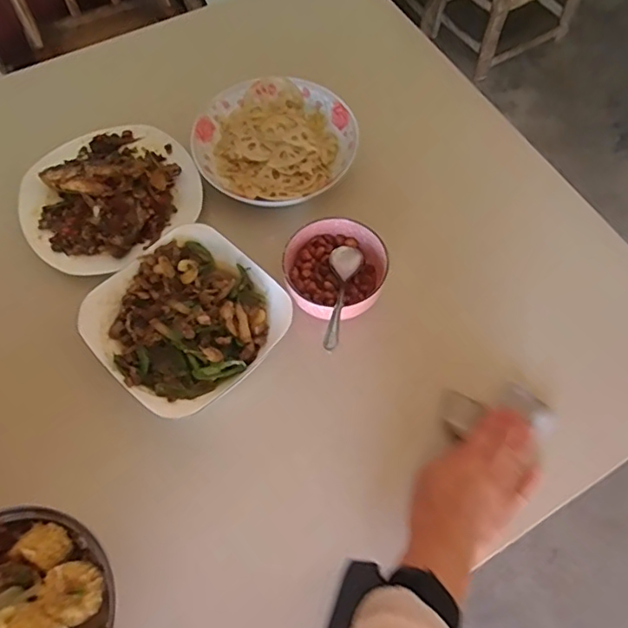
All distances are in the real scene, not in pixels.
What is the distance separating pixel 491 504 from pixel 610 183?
138.2cm

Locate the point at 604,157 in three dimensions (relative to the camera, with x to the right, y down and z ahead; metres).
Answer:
(0.862, -0.466, 1.578)

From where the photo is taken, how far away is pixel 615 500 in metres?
1.132

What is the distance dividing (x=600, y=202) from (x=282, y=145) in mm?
1198

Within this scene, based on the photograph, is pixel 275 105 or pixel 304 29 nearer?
pixel 275 105

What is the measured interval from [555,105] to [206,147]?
1.435 metres

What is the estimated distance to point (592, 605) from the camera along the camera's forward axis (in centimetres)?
107.2

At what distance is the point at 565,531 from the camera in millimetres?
1117

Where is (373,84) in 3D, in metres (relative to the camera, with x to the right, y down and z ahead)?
(0.103, -0.398, 0.934)

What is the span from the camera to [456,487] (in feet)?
1.478

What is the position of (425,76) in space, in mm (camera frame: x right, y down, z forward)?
(183, -391, 883)

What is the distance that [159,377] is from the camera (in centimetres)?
53.7

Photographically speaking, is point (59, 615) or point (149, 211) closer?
point (59, 615)

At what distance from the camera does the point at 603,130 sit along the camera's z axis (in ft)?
5.313

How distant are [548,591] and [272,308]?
0.911 meters

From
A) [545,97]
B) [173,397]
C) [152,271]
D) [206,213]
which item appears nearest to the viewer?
[173,397]

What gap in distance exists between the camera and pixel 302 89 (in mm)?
683

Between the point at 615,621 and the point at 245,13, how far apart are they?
130.1 cm

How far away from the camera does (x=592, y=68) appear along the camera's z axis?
173.9cm

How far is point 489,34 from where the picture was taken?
60.74 inches

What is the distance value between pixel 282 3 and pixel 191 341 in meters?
0.615

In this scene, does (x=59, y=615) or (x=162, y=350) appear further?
(x=162, y=350)

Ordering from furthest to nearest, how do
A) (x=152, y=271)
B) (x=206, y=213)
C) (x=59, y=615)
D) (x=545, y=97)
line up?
1. (x=545, y=97)
2. (x=206, y=213)
3. (x=152, y=271)
4. (x=59, y=615)
